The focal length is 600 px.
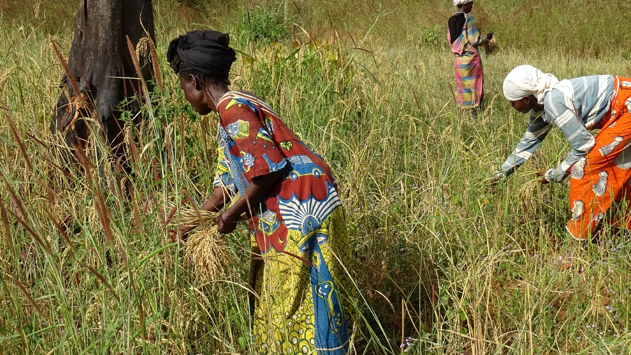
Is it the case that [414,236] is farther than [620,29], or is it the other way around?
[620,29]

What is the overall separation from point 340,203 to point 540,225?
1.33 metres

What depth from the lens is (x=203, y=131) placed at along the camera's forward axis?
215 cm

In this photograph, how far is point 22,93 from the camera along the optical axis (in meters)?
3.73

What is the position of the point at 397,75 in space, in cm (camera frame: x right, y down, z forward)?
(61, -75, 445)

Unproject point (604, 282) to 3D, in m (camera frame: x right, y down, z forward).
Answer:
(1.24, 0.45, 2.49)

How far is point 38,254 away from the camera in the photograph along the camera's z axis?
76.7 inches

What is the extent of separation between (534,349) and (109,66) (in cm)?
261

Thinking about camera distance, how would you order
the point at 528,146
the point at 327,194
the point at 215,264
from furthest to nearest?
1. the point at 528,146
2. the point at 327,194
3. the point at 215,264

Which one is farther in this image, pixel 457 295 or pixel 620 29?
pixel 620 29

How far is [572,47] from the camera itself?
9.33 metres

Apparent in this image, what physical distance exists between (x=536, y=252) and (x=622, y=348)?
1.06 m

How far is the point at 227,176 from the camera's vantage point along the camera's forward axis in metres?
2.23

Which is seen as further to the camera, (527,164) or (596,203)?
(527,164)

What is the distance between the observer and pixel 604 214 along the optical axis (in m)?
2.93

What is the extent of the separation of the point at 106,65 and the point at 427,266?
80.9 inches

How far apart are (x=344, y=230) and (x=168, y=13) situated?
5.71 meters

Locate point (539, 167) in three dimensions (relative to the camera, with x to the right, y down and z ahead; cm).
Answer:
(146, -6, 382)

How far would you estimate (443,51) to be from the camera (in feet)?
28.8

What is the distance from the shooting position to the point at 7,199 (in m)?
2.11

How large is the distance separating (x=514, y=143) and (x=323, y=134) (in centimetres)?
162

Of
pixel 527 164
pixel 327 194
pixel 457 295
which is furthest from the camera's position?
pixel 527 164

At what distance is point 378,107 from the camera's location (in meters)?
4.02
